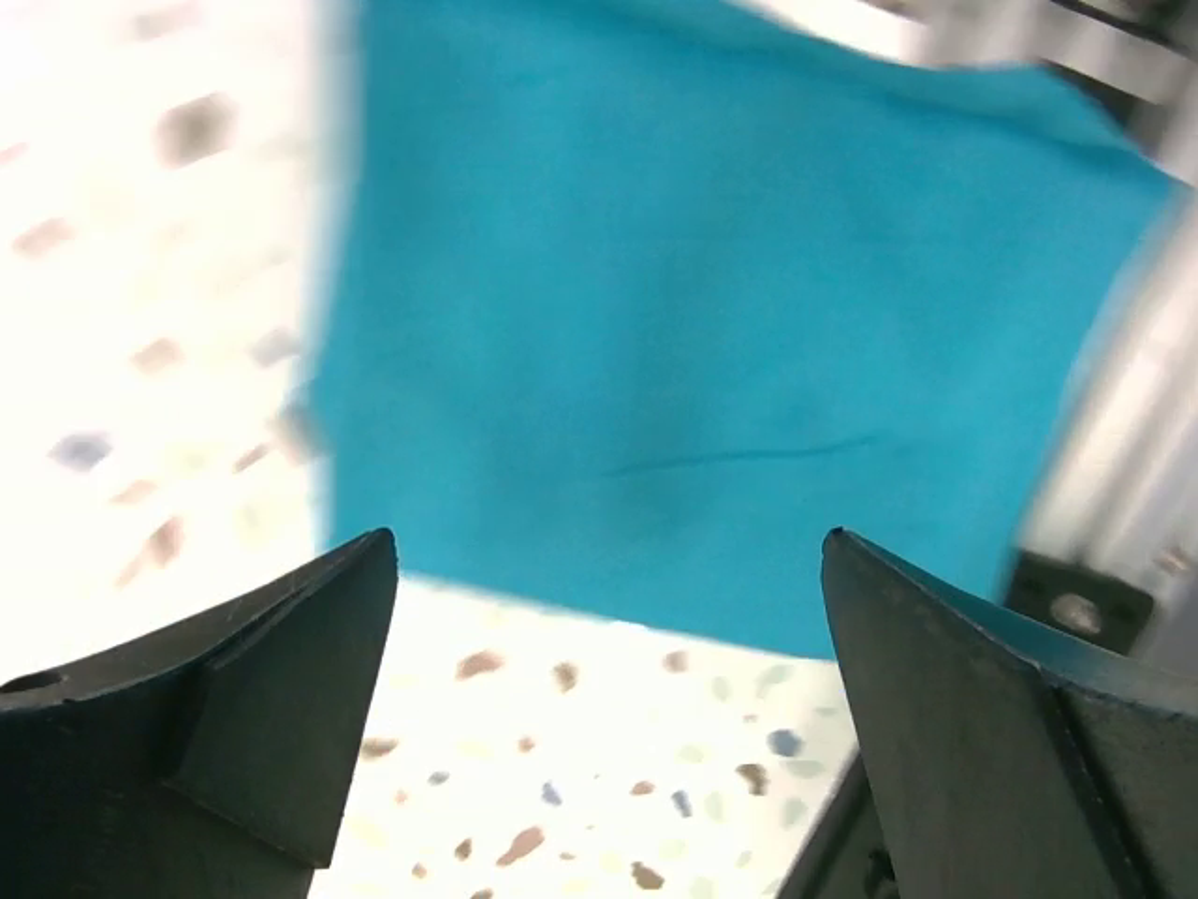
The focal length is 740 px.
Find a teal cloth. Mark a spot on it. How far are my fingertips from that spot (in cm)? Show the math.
Where the fingertips would meet: pixel (607, 550), depth ≈ 14.9 cm
Teal cloth: pixel (704, 285), depth ≈ 22.3 cm
Ahead = object depth - fingertip depth = 22.3 - 14.9 = 7.4 cm
Right of the fingertips ≈ 2.9 cm
Down from the fingertips ≈ -7.1 cm
Total distance = √(ahead² + right² + down²) = √(7.4² + 2.9² + (-7.1)²) = 10.7 cm
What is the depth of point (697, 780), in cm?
31.9
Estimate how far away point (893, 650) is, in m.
0.11
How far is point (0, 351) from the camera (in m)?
0.25
